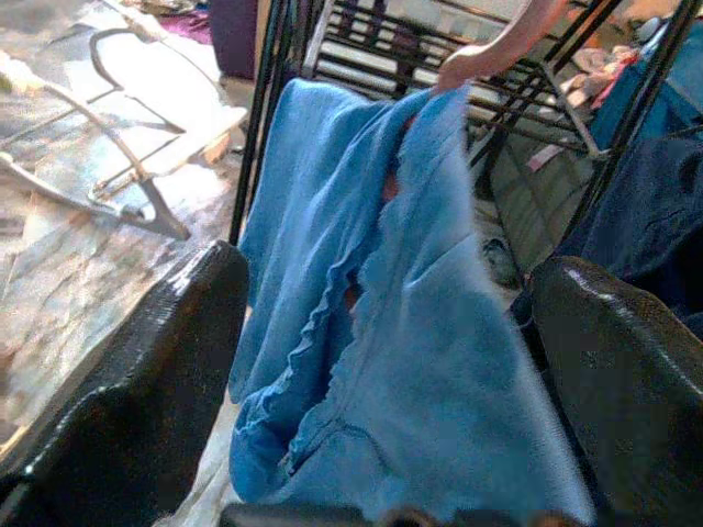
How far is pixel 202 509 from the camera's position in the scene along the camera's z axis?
0.688 meters

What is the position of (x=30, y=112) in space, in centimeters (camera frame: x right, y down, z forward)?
(-83.3, -38.4, 115.5)

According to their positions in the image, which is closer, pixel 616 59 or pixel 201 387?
pixel 201 387

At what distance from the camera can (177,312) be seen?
68mm

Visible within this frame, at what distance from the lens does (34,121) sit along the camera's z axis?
1.139m

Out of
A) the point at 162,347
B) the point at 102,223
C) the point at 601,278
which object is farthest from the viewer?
the point at 102,223

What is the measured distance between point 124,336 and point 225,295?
0.077ft

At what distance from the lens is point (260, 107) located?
0.666 meters

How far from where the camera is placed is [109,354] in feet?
0.199

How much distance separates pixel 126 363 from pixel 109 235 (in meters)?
1.044

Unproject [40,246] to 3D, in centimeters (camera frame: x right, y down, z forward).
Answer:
(-64.1, -2.9, 91.6)

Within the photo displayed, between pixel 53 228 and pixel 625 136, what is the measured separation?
1.103m

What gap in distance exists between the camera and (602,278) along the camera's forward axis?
83 millimetres

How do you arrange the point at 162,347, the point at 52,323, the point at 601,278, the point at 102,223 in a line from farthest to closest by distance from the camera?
1. the point at 102,223
2. the point at 52,323
3. the point at 601,278
4. the point at 162,347

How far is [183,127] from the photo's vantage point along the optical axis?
4.182 feet

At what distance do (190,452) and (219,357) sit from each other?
0.017m

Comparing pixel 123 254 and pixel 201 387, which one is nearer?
pixel 201 387

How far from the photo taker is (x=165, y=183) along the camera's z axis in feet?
3.662

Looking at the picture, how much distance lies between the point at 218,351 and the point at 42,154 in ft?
4.143

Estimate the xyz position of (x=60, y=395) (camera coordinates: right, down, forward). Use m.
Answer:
(-0.039, 0.018, 0.060)

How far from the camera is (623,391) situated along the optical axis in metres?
0.071

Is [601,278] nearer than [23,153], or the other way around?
[601,278]
